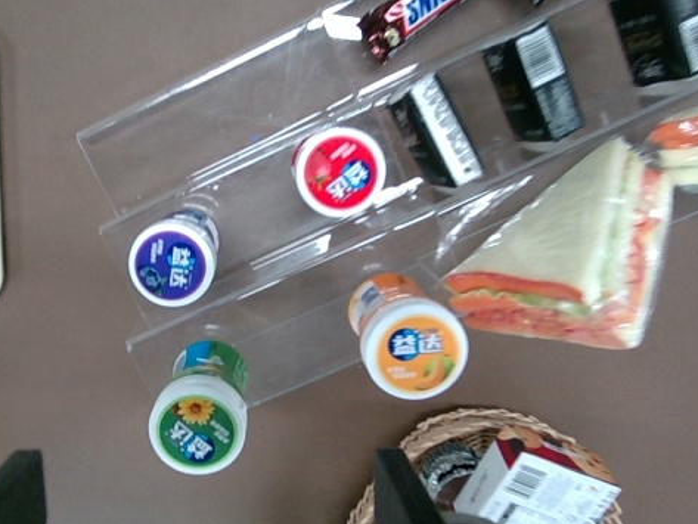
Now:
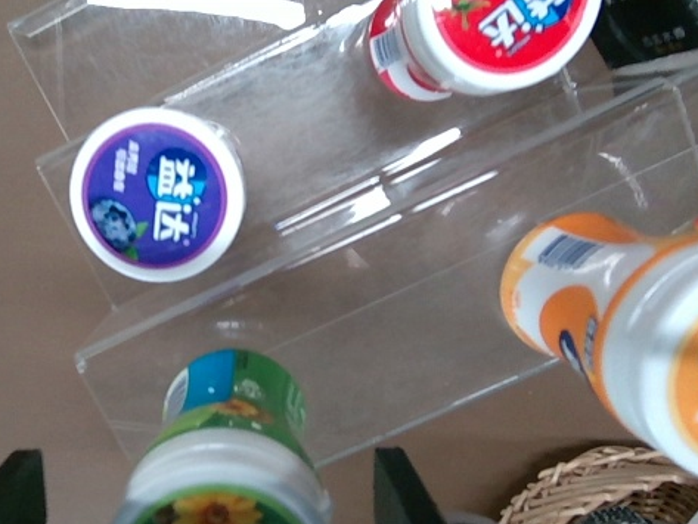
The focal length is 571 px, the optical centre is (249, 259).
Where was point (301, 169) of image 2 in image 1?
[262, 225]
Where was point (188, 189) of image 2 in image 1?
[186, 262]
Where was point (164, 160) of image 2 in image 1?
[175, 248]
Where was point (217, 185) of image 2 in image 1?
[201, 260]
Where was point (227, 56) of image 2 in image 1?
[213, 158]
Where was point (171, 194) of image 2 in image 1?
[178, 264]
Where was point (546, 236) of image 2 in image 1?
[366, 286]
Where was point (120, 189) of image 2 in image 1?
[153, 262]
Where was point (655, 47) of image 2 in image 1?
[438, 182]
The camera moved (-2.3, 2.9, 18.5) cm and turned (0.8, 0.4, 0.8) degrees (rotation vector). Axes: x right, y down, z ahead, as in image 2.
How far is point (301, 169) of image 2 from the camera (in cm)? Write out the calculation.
Match in image 1: (262, 225)
Lens distortion: small
With the camera's turn undone = (262, 225) rotated by (-0.8, -0.4, -0.8) degrees = (258, 233)
Parallax in y = 233 − 169 = 64 px
Pixels from centre = 233 − 259 = -26 px
Depth = (focal length × move down − pixels from centre × move ahead) / parallax = (571 × 2.9 − (-26) × 18.5) / 64 = (1655.9 − (-481)) / 64 = 2136.9 / 64 = 33.4 cm
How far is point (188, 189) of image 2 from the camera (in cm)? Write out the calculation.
Match in image 1: (186, 262)
Lens distortion: small
With the camera's turn undone = (186, 262) rotated by (-0.8, -0.4, -0.8) degrees = (182, 271)
Parallax in y = 271 − 189 = 82 px
Pixels from centre = 271 − 259 = 12 px
Depth = (focal length × move down − pixels from centre × move ahead) / parallax = (571 × 2.9 − 12 × 18.5) / 82 = (1655.9 − 222) / 82 = 1433.9 / 82 = 17.5 cm
